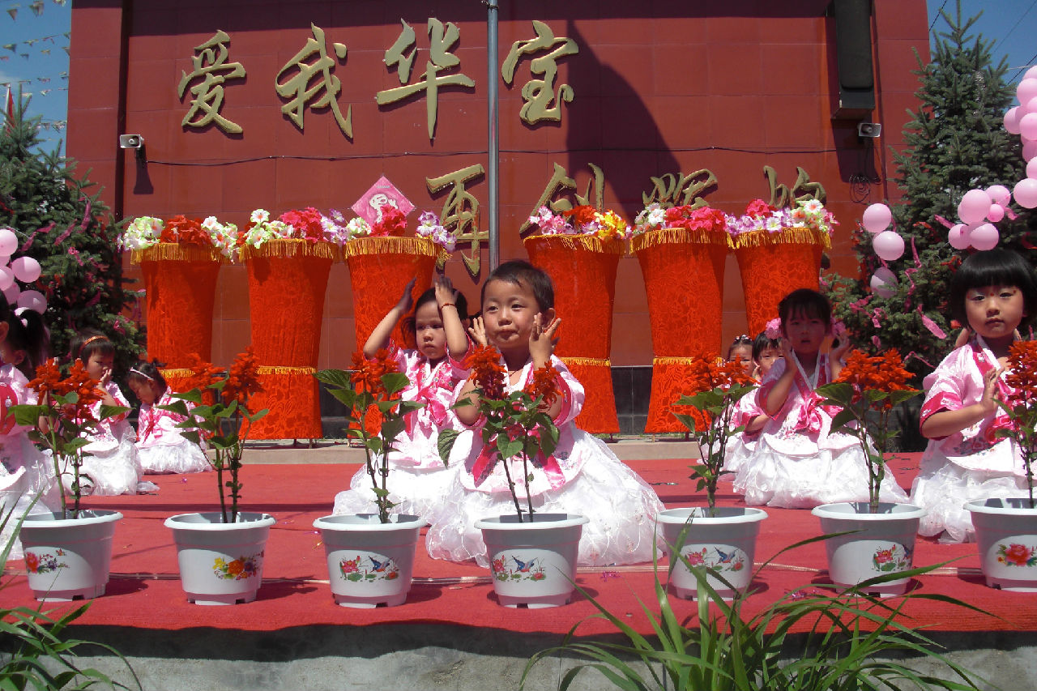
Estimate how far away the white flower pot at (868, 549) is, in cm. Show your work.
Opposite edges: (811, 512), (924, 512)
True size ≈ 29.3 cm
Size in pixels = 924 − 811 = 113 px
Focal length ≈ 870 px
Distance = focal length × true size / size in pixels = 870 × 29.3 / 113 = 225.6 cm
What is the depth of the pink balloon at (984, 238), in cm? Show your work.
Opposite edges: (969, 236), (999, 236)
True size ≈ 16.7 cm
Size in pixels = 999 − 969 = 30 px
Distance = focal length × true size / size in pixels = 870 × 16.7 / 30 = 484.3 cm
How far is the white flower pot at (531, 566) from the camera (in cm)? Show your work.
Opposite edges: (476, 522), (586, 522)
True size ≈ 28.6 cm
Size in pixels = 586 − 476 = 110 px
Distance = focal length × true size / size in pixels = 870 × 28.6 / 110 = 226.2 cm
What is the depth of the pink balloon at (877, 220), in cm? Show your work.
Opposite edges: (862, 218), (892, 218)
True size ≈ 21.2 cm
Size in pixels = 892 − 862 = 30 px
Distance = focal length × true size / size in pixels = 870 × 21.2 / 30 = 614.8 cm
